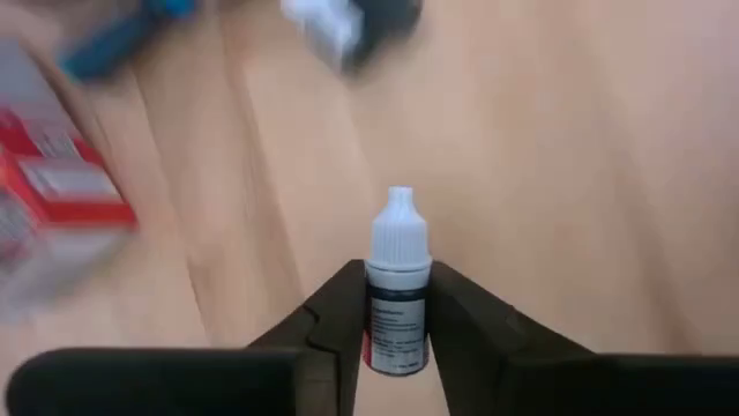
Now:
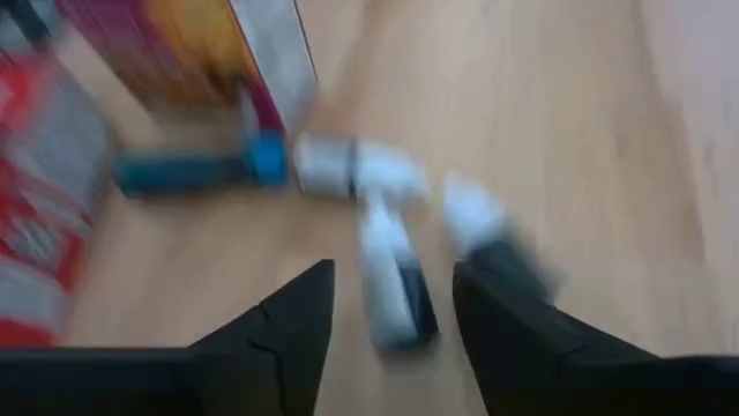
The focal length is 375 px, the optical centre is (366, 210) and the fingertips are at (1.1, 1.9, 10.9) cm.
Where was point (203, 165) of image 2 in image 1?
[123, 27]
